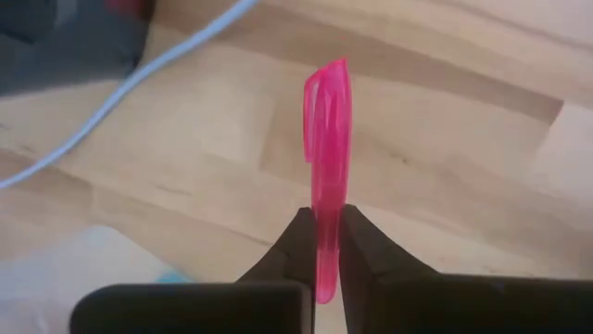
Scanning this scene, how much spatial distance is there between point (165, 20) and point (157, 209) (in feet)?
0.392

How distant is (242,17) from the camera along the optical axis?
167mm

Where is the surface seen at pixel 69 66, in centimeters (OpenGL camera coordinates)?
(-9.6, 4.4, -12.7)

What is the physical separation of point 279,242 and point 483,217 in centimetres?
16.4

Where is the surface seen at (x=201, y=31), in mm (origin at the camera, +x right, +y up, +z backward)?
(-53, 78, -169)

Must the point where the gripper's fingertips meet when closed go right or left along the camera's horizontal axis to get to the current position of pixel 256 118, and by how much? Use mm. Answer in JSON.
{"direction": "left", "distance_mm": 34}

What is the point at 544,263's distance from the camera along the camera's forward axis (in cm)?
18.9

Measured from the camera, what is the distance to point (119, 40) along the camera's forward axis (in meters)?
0.148

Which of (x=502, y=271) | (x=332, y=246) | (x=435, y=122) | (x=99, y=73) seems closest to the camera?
(x=332, y=246)

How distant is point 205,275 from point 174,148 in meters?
0.093

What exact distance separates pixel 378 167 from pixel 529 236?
4.14 inches

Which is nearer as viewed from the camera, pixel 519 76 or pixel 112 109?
pixel 519 76

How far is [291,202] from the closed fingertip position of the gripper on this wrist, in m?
0.086

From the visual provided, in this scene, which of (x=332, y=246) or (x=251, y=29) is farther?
(x=251, y=29)

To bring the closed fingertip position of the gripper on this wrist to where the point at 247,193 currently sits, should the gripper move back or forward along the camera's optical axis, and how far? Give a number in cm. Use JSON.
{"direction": "forward", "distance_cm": 8.7}

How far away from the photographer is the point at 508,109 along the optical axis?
168 millimetres

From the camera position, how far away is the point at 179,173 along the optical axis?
0.645 feet

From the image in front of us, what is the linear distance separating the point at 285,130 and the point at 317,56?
0.152 ft

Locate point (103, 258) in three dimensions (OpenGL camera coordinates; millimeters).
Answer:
(-141, -66, -220)

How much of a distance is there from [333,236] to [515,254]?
16.6 centimetres

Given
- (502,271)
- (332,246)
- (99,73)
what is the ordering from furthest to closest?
(502,271) → (99,73) → (332,246)

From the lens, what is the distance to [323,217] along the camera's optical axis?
0.330 ft

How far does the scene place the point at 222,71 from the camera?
0.177 m

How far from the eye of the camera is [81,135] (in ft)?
0.640

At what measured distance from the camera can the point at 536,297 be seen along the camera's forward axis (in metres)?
0.035

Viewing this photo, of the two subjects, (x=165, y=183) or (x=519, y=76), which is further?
(x=165, y=183)

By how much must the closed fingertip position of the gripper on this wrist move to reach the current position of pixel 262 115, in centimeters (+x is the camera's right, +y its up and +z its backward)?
(-3.0, 5.1, -7.2)
